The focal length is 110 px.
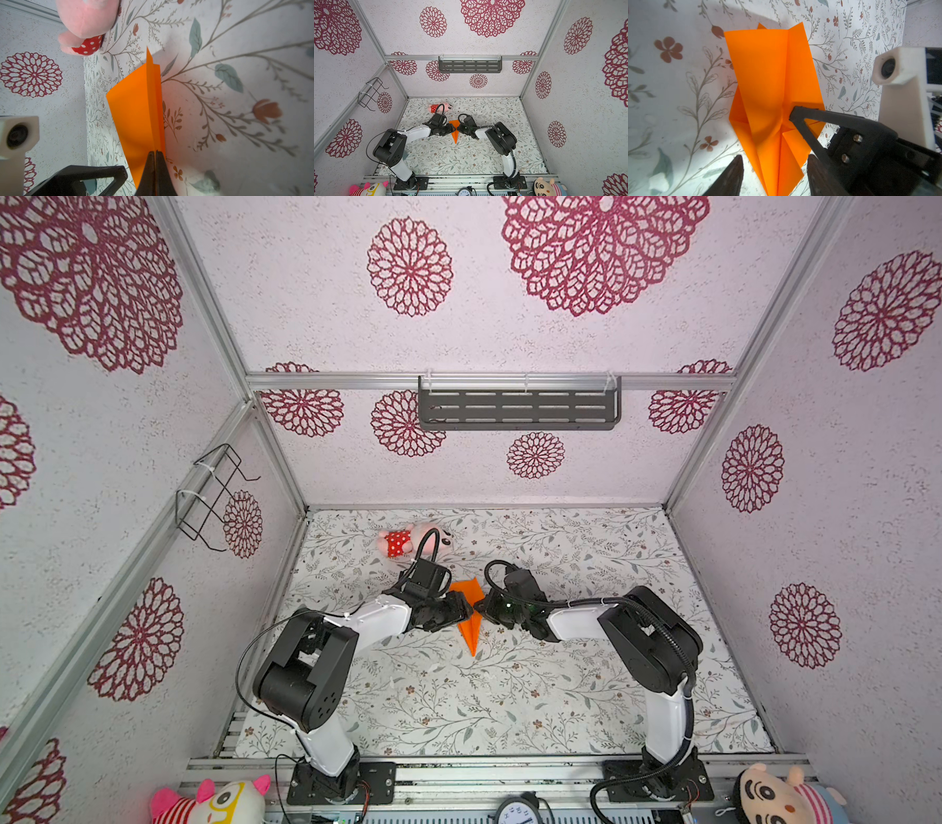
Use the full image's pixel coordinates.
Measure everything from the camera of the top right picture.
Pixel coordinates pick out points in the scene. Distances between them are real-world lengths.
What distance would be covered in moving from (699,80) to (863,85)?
1.152ft

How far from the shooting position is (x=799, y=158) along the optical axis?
0.438ft

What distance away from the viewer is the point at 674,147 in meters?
0.084

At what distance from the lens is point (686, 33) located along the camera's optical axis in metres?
0.083

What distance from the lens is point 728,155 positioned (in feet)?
0.364

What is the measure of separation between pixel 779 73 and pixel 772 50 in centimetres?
2.2

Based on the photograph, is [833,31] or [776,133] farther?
[833,31]

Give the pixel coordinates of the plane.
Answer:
(764,76)

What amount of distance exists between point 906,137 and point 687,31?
0.209 metres

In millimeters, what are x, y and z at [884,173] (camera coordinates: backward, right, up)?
(-96, 80, -57)

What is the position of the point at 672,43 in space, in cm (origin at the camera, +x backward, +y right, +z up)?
(-7.8, -8.6, 3.9)

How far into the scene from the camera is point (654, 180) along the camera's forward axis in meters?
0.078

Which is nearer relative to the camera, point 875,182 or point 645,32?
point 645,32

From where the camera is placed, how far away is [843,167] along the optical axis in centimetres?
10.7

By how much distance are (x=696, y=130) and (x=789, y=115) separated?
0.293ft

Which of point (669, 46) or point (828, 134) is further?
point (828, 134)

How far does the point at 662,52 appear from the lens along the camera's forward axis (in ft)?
0.246

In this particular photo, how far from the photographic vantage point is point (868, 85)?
32.8cm
